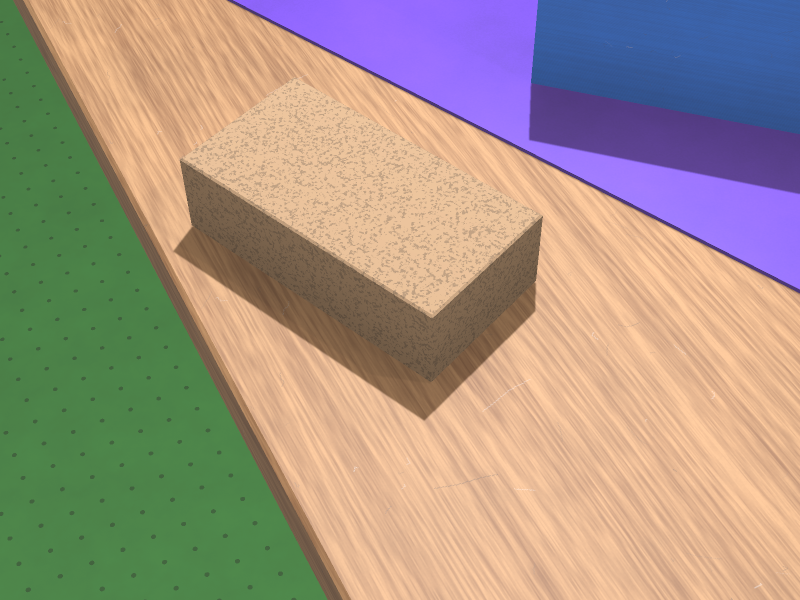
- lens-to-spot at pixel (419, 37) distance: 60.0 cm
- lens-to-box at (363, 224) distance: 47.1 cm
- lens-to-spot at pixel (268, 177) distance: 48.8 cm
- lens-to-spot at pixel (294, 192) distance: 48.2 cm
